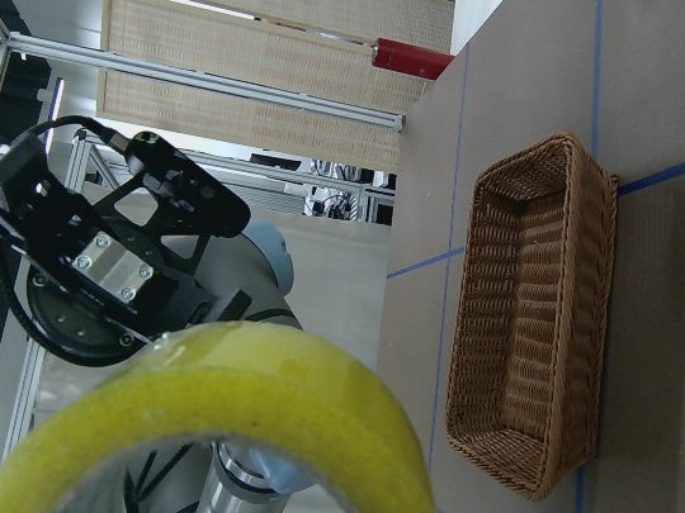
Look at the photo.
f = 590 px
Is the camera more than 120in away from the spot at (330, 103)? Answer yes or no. no
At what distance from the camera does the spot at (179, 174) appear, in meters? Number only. 0.347
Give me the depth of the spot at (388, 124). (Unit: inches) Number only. 56.3
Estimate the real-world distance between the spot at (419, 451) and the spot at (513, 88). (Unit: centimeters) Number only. 80.0
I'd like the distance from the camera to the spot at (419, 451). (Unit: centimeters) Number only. 13.2
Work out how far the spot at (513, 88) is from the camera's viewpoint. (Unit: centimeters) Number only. 84.1
